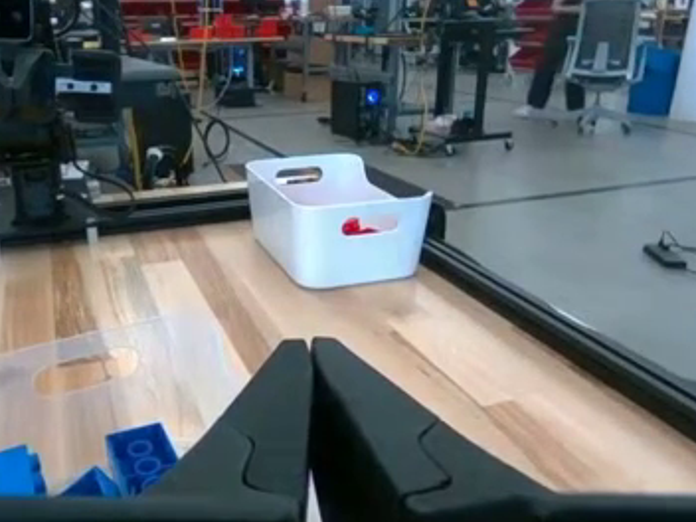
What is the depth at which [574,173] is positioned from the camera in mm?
4608

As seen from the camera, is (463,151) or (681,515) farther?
(463,151)

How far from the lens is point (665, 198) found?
161.35 inches

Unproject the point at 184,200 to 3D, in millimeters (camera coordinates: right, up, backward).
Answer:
(-211, 78, -800)

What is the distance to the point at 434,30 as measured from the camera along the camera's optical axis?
465.1cm

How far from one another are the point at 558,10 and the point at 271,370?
5467mm

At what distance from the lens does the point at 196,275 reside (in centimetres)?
61.2

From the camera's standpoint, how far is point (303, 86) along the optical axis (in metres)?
4.807

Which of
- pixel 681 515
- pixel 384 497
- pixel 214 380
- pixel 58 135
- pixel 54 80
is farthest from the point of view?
pixel 58 135

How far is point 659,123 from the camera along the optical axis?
19.148ft

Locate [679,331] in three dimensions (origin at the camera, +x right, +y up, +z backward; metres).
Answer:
(1.185, -0.255, -2.519)

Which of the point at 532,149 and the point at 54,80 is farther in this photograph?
the point at 532,149

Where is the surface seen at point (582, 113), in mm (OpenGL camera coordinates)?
(2010, 1290, -5937)

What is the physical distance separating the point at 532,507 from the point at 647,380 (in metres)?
0.461

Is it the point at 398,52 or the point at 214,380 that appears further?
the point at 398,52

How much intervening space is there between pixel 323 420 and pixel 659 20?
6071 millimetres

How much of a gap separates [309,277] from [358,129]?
448.4 cm

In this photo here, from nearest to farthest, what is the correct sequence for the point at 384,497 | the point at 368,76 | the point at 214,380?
1. the point at 384,497
2. the point at 214,380
3. the point at 368,76

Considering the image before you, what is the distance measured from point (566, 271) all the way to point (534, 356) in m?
2.615

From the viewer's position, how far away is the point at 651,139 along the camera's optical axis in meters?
5.478

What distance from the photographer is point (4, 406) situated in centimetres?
39.5

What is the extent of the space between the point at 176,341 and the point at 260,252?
0.207 metres

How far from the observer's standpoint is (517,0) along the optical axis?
5.003 meters
